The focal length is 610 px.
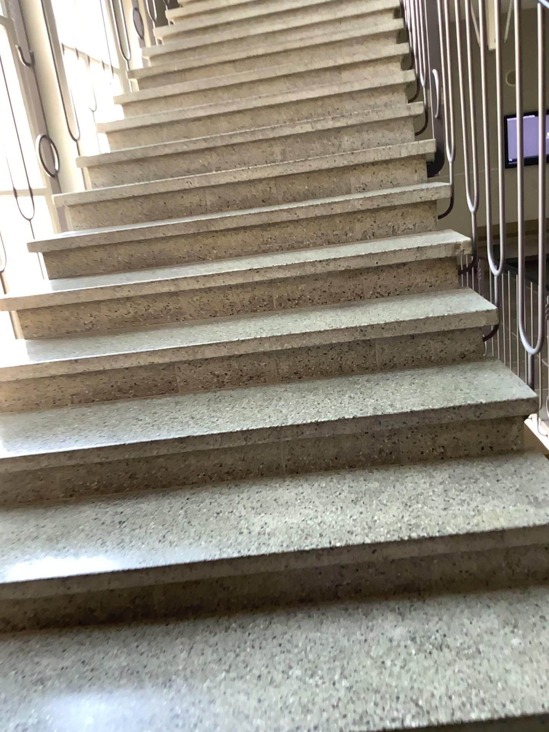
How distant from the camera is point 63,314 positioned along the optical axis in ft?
7.00

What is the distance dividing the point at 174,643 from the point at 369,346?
3.15ft

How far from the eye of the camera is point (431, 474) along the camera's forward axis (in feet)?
4.91

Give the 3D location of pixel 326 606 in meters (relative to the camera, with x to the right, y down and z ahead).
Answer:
(0.12, 0.54, 1.33)

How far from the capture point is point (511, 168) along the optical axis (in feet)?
5.16

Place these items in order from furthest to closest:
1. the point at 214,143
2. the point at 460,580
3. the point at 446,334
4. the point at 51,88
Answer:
the point at 51,88 → the point at 214,143 → the point at 446,334 → the point at 460,580

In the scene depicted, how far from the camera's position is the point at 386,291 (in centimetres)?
203

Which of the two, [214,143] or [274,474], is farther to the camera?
[214,143]

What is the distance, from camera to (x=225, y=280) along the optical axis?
2.06 metres

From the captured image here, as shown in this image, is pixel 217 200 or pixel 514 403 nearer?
pixel 514 403

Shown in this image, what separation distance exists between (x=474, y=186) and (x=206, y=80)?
2.22 m

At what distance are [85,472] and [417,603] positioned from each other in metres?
0.89

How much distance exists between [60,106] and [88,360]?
2.09 m

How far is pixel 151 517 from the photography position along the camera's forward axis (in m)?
1.48

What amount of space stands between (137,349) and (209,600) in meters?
0.84

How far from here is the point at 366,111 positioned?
2.88 m

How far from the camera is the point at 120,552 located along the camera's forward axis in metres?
1.35

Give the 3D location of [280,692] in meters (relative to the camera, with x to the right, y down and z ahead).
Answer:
(0.01, 0.62, 1.12)

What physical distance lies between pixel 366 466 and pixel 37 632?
2.85 feet

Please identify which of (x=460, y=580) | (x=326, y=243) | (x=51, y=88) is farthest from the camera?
(x=51, y=88)

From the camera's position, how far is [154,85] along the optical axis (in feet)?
12.7

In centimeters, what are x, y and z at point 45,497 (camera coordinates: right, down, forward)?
(-61, 38, 163)

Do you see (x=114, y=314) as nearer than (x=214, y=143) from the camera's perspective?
Yes
